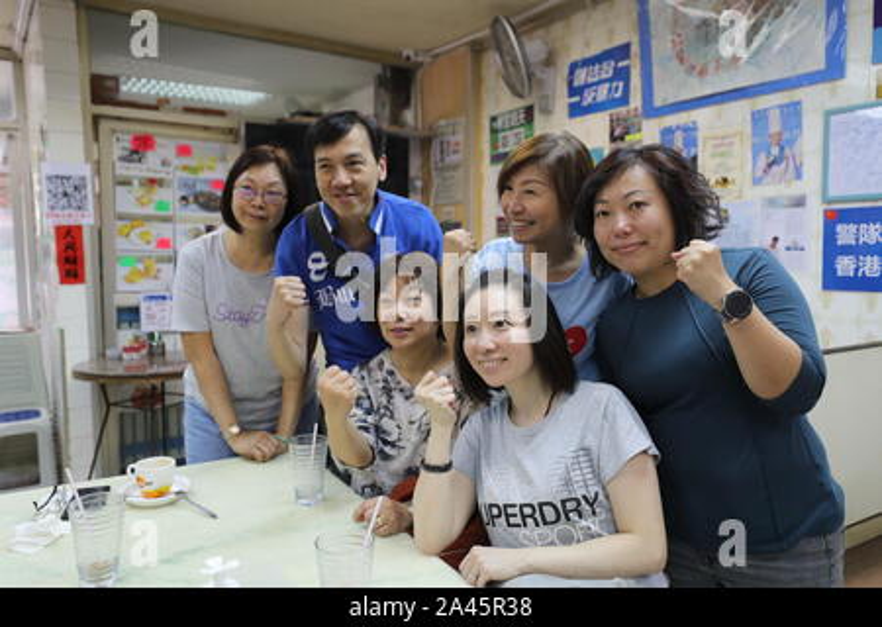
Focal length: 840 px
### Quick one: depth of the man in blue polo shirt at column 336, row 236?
2066 millimeters.

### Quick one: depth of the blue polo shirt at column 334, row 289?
2067 millimeters.

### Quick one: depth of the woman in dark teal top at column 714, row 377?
1497 millimeters.

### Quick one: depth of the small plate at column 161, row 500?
1707 millimeters.

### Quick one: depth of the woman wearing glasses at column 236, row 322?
2161 millimeters.

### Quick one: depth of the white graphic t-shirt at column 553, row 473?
1529 millimeters.

